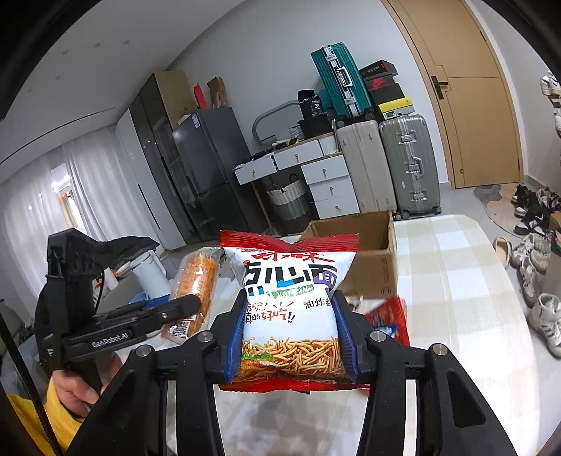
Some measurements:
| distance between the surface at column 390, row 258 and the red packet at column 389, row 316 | 0.09 metres |
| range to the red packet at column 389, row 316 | 0.26 metres |
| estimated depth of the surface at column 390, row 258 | 0.31 metres |
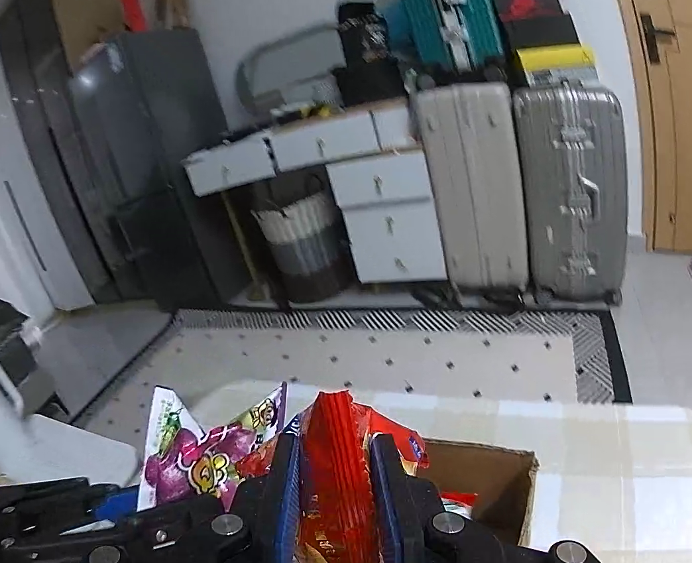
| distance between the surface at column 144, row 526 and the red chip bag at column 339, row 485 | 0.08 metres |
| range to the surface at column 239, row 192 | 1.77 metres |
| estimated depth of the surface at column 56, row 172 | 2.06 metres |
